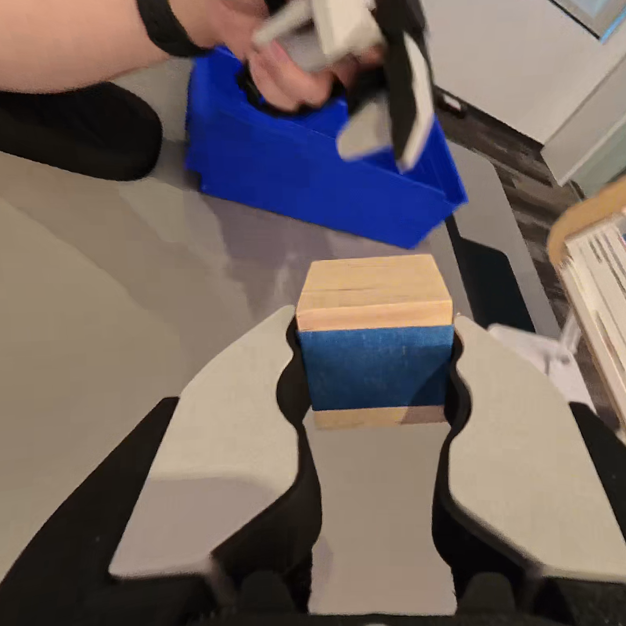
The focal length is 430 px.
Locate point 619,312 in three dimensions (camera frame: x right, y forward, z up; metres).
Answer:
(0.290, 0.369, -0.002)

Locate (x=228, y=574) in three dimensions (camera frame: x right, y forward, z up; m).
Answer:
(-0.012, 0.062, -0.038)

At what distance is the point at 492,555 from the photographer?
0.059m

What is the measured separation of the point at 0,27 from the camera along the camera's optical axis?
0.350m

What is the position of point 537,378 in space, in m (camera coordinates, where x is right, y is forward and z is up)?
(0.051, 0.091, -0.016)

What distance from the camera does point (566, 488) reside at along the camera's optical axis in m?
0.065

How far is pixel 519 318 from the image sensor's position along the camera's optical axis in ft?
1.910

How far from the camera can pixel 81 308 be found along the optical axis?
361 millimetres

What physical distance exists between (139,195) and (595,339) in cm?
44.8

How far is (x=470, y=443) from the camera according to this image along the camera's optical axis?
7.5cm

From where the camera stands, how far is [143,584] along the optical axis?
2.34 inches

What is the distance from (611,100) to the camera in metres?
2.868

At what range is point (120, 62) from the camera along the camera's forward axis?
0.358 m
